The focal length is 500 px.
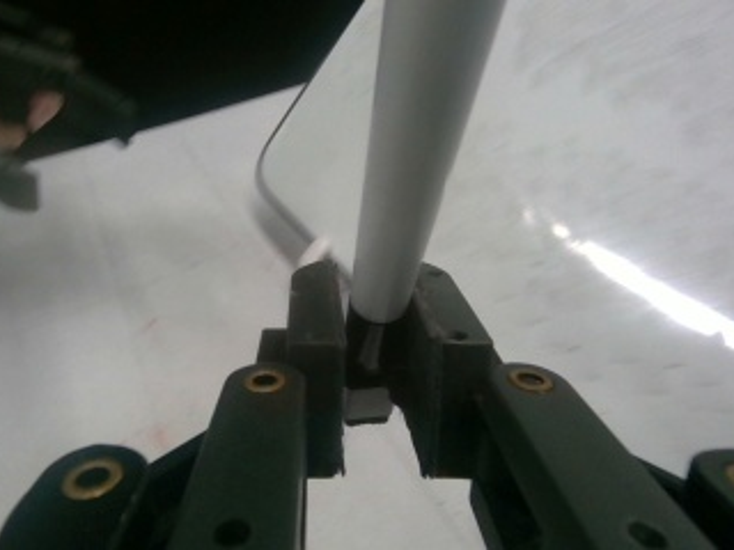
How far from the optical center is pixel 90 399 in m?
0.25

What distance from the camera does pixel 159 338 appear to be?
0.28 m

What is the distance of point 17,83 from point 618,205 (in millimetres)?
284

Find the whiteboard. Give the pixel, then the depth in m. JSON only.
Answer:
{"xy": [641, 138], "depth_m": 0.195}

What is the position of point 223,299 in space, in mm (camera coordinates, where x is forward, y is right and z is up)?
(302, -89, -15)

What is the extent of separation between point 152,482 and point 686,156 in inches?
7.75

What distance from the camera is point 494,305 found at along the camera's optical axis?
208 mm

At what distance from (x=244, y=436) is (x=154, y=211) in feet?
1.19

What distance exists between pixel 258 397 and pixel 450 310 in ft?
0.12

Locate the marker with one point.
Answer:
[416,147]

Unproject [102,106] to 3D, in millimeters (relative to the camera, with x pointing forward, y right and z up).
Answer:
(245, -137, 87)

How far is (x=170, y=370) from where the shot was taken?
261 mm

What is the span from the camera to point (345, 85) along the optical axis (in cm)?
31.7

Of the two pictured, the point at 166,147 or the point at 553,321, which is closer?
the point at 553,321

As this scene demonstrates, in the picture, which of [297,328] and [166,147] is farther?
[166,147]

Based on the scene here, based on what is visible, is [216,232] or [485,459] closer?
[485,459]

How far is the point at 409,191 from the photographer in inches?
2.57

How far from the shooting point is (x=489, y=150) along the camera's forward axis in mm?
234

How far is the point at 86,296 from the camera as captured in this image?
1.022ft
